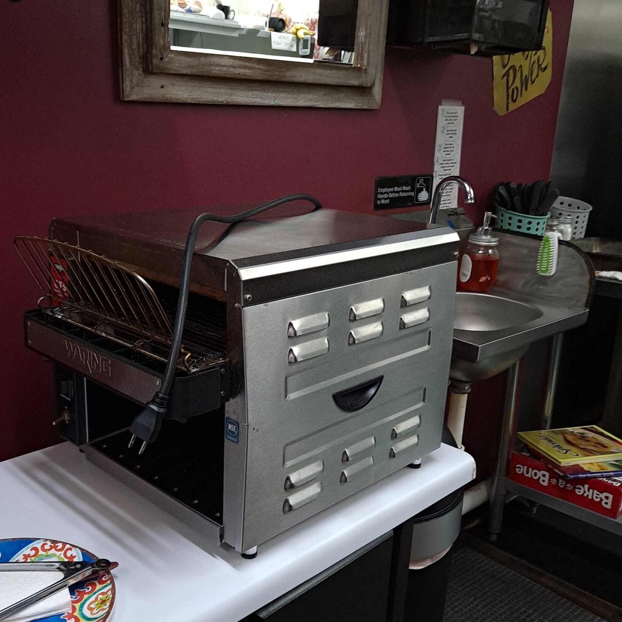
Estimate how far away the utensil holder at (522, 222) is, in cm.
189.6
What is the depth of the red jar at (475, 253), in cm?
183.3
